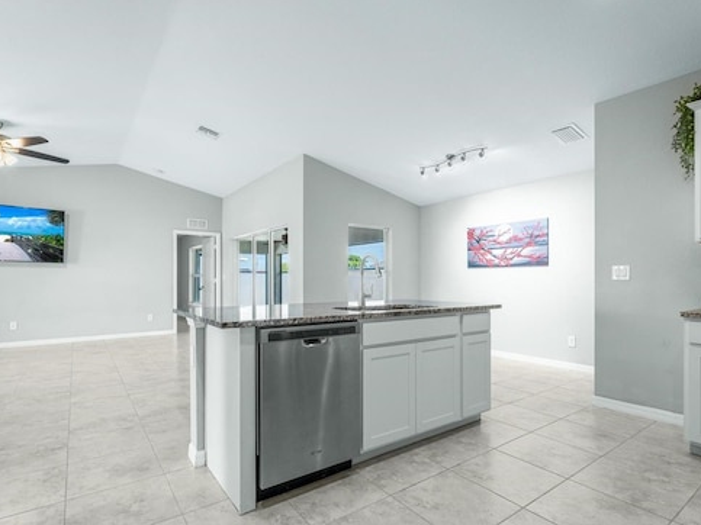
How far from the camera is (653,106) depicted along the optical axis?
318cm

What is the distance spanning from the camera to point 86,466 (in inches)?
91.0

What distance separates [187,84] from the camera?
4.05 metres

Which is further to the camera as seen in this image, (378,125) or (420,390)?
(378,125)

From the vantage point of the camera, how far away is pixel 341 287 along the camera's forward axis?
5.59 m

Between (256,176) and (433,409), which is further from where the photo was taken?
(256,176)

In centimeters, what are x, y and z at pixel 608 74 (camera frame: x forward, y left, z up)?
(310, -198, 144)

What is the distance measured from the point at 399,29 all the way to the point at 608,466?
10.4ft

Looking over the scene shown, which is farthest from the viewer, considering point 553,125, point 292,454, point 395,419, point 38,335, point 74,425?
point 38,335

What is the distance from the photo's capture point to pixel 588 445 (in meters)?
2.58

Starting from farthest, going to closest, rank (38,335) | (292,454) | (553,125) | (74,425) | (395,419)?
(38,335)
(553,125)
(74,425)
(395,419)
(292,454)

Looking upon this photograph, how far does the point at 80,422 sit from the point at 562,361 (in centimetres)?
505

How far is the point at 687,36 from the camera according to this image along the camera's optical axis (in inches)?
104

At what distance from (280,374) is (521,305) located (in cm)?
426

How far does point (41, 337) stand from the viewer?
6.35 metres

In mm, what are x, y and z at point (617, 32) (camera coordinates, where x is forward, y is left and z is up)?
(2658, -1752, 1503)

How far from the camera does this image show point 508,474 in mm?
2191

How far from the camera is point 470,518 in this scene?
1.78 meters

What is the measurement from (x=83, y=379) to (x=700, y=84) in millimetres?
6215

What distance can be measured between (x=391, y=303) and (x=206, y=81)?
2850 millimetres

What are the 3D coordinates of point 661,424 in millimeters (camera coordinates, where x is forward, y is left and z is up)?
(2960, -2356, -1233)

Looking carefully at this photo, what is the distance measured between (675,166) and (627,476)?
233 cm
